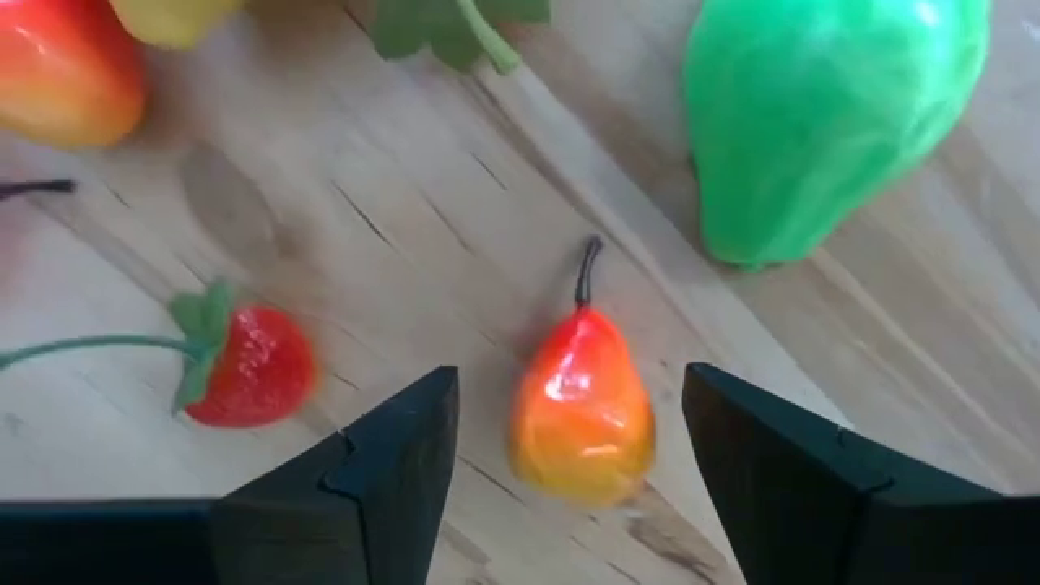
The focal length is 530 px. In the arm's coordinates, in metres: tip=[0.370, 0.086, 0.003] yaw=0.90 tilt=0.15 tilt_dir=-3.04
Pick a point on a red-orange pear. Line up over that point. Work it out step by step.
Red-orange pear: at (580, 411)
Going straight down, the gripper lands at: (581, 380)
Error right in the picture ≈ 0.000 m
Error up in the picture ≈ 0.000 m
Picture right, in the arm's axes = (cos(yaw), sin(yaw)) = (cos(0.90), sin(0.90)) = (0.622, 0.783)
Picture up, in the arm's axes = (-sin(yaw), cos(yaw)) = (-0.783, 0.622)
Move = error right × picture right + error up × picture up = 0.000 × (0.622, 0.783) + 0.000 × (-0.783, 0.622) = (0.000, 0.000) m
Goal = tip + move = (0.370, 0.086) + (0.000, 0.000) = (0.370, 0.086) m
Distance to move = √(0.000² + 0.000²) = 0.000 m
Already lined up (within 0.02 m)? 0.000 < 0.02, so yes
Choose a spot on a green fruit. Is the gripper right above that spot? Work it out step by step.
Green fruit: at (829, 112)
Going straight down, the gripper lands at: (581, 380)
Error right in the picture ≈ 0.039 m
Error up in the picture ≈ 0.052 m
Picture right, in the arm's axes = (cos(yaw), sin(yaw)) = (cos(0.90), sin(0.90)) = (0.622, 0.783)
Picture up, in the arm's axes = (-sin(yaw), cos(yaw)) = (-0.783, 0.622)
Move = error right × picture right + error up × picture up = 0.039 × (0.622, 0.783) + 0.052 × (-0.783, 0.622) = (-0.016, 0.063) m
Goal = tip + move = (0.370, 0.086) + (-0.016, 0.063) = (0.354, 0.149) m
Distance to move = √((-0.016)² + 0.063²) = 0.065 m
Lined up (within 0.02 m)? 0.065 ≥ 0.02, so no
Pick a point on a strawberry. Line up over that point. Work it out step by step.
Strawberry: at (246, 366)
Going straight down, the gripper lands at: (581, 380)
Error right in the picture ≈ -0.066 m
Error up in the picture ≈ 0.005 m
Picture right, in the arm's axes = (cos(yaw), sin(yaw)) = (cos(0.90), sin(0.90)) = (0.622, 0.783)
Picture up, in the arm's axes = (-sin(yaw), cos(yaw)) = (-0.783, 0.622)
Move = error right × picture right + error up × picture up = -0.066 × (0.622, 0.783) + 0.005 × (-0.783, 0.622) = (-0.045, -0.049) m
Goal = tip + move = (0.370, 0.086) + (-0.045, -0.049) = (0.325, 0.037) m
Distance to move = √((-0.045)² + (-0.049)²) = 0.067 m
Already lined up (within 0.02 m)? 0.067 ≥ 0.02, so no
